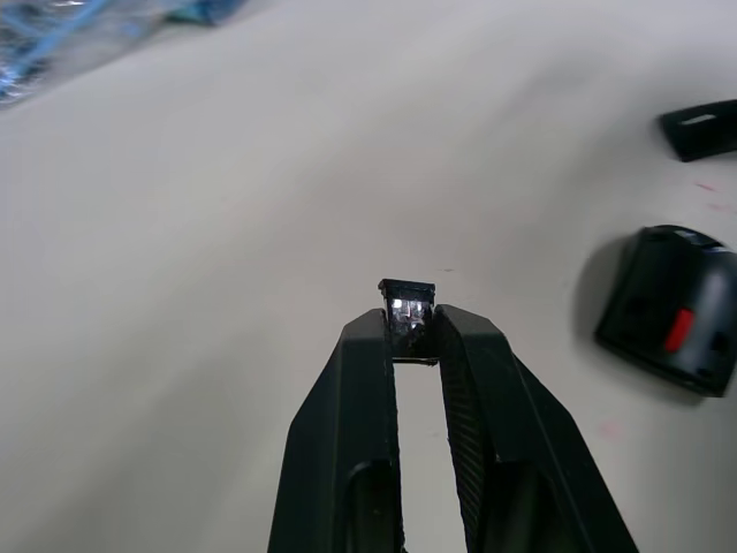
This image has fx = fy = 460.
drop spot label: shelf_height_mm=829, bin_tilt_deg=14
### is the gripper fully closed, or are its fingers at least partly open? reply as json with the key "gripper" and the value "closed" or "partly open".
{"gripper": "partly open"}

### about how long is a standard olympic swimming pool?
50 metres

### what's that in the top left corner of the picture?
a clear plastic bag with blue things in it

### Next, the distance between point (711, 350) and point (478, 383).
187 millimeters

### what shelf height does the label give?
the label gives a shelf height of 829 mm.

### Checking: how far is point (426, 325) from my camera right now?
99 millimeters

### does the spot at (408, 311) exceed 50 millimeters in distance from the camera
yes

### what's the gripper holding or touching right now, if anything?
it's holding a small dark piece with a shiny face between its fingertips.

### Is point (668, 333) out past 100 millimeters from the camera?
yes

